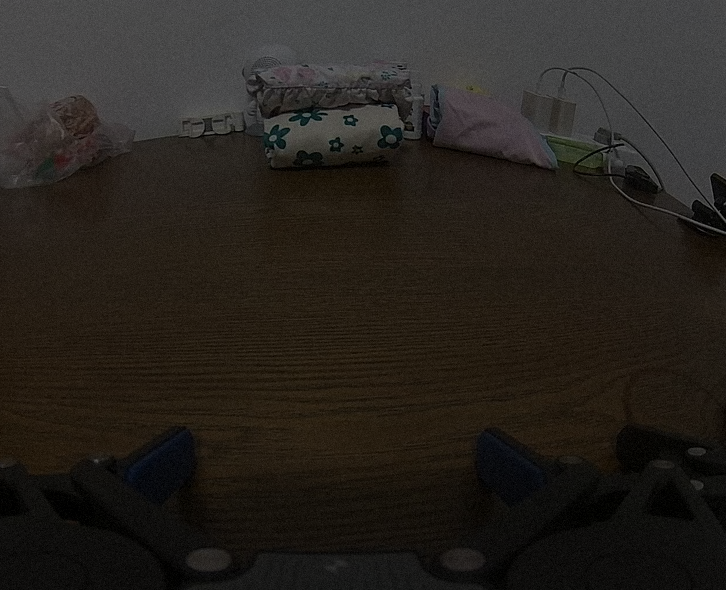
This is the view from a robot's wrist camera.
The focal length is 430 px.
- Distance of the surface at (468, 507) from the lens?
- 13.1 centimeters.
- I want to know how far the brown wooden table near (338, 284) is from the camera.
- 24.3 centimeters.
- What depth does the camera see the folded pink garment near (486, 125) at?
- 48.2 centimeters.
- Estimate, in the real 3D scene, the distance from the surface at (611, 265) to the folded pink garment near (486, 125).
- 27.1 centimeters.
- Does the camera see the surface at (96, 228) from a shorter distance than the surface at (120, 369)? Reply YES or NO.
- NO.
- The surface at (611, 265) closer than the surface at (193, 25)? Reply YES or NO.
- YES.
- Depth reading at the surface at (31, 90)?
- 50.7 centimeters.
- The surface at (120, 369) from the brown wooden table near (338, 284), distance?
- 12.6 centimeters.
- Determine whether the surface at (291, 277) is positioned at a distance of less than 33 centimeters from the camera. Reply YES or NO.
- YES.
